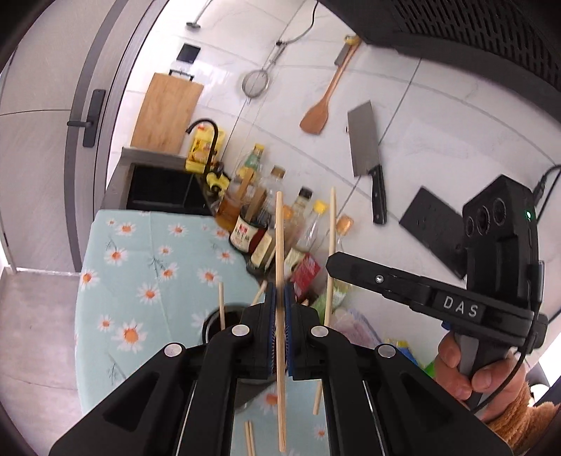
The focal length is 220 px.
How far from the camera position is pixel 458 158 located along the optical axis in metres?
0.283

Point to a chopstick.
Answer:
(279, 267)

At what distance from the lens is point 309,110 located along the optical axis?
57.9 cm

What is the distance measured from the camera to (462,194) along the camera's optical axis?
282mm

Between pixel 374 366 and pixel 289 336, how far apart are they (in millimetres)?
36

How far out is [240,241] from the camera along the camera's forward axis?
0.602 metres

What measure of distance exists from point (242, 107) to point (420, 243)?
1.004m

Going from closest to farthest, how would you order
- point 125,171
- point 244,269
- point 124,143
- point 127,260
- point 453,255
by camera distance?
point 453,255, point 127,260, point 244,269, point 125,171, point 124,143

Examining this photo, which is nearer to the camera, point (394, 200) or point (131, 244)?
point (394, 200)

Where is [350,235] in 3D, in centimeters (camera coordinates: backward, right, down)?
(-47.6, 15.4, 0.3)

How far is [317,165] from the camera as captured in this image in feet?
1.850

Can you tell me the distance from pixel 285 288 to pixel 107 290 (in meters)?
0.396

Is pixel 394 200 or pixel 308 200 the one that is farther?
pixel 308 200

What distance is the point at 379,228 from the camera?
0.421 metres

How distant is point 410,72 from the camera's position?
0.334 metres

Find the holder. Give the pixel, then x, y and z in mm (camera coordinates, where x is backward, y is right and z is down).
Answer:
[224, 317], at (-235, -68, 97)

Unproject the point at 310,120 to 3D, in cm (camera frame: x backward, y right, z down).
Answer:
(-57.4, 8.3, -33.5)

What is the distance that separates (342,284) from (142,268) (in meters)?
0.432

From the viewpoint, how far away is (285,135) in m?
0.676
